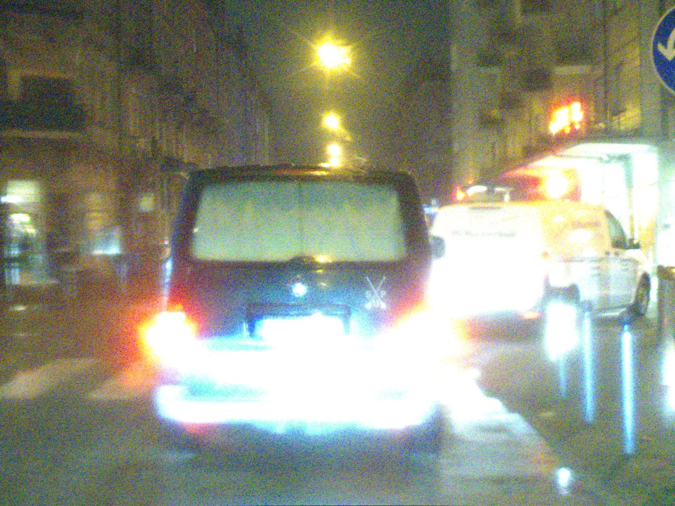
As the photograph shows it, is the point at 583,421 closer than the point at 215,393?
No

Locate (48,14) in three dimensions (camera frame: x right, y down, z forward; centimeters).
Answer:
(-841, -691, 4205)

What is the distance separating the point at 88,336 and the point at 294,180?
12075 millimetres

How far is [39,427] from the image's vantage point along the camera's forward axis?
36.5 feet

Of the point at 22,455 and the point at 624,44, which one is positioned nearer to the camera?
the point at 624,44

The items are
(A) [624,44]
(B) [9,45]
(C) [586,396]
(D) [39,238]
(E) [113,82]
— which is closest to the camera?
(A) [624,44]

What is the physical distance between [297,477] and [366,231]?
1.55 m

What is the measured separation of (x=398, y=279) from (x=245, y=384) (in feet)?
3.66

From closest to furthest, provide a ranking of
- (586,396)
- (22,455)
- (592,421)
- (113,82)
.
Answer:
(22,455) < (592,421) < (586,396) < (113,82)

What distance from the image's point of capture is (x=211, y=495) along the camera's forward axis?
8539 mm

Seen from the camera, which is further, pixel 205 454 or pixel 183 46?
pixel 183 46

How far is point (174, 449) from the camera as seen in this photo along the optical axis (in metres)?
8.85

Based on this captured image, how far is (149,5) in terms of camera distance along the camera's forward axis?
191ft

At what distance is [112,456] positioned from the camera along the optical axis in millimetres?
9632

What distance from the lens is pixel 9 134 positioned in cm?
4203

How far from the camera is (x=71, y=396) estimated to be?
1327 centimetres

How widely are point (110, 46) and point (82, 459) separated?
134 feet

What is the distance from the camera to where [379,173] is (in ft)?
29.1

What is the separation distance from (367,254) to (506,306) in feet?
35.3

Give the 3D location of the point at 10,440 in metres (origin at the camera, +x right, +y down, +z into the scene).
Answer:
(-2.37, 1.35, 10.48)

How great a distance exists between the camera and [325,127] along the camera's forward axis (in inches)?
341

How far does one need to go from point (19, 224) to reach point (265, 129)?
34.7m

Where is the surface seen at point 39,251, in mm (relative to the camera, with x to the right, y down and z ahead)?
(-8673, -25, 42084)
